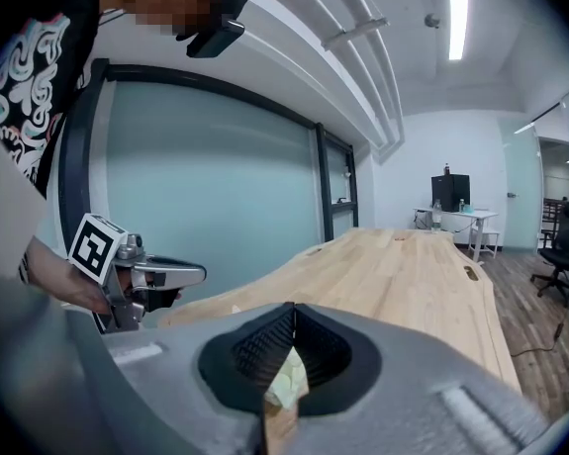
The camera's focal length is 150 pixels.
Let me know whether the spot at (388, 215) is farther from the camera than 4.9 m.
no

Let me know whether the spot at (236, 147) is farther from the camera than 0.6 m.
yes

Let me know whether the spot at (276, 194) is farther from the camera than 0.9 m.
yes

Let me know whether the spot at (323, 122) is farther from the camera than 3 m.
no

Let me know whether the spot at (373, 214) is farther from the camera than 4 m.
no

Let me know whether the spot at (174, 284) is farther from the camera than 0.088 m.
yes

